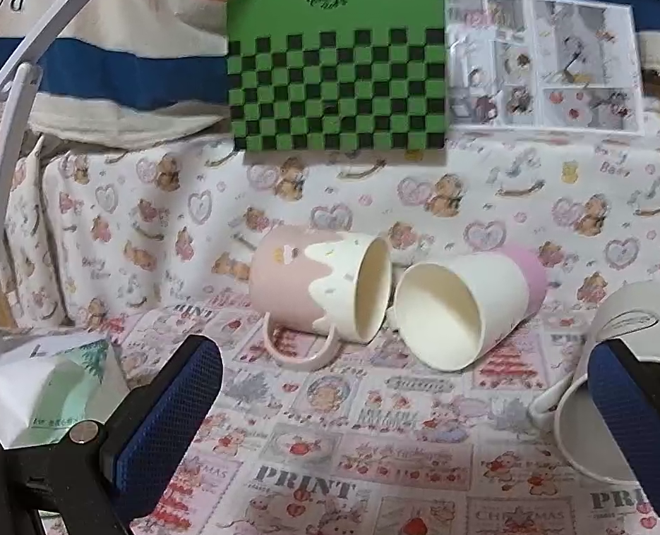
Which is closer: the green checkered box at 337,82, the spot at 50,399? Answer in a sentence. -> Looking at the green checkered box at 337,82 and the spot at 50,399, what sits nearer the lens is the spot at 50,399.
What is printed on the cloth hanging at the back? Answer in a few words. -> Teddy bears, hearts and rocking horses
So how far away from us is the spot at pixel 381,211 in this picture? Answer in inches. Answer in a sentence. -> The range from the camera to the spot at pixel 381,211 is 14.2 in.
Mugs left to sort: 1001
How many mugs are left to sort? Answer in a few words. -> 1001 mugs
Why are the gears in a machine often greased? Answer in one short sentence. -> Grease cuts friction and wear between the gear teeth.
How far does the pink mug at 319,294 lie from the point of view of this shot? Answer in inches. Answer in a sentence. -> Relative to the camera, the pink mug at 319,294 sits at a depth of 11.9 in.
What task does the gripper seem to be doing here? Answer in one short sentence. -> It seems to be getting ready to pick up or set upright the mugs lying on their sides.
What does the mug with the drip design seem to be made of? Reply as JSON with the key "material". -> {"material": "ceramic"}
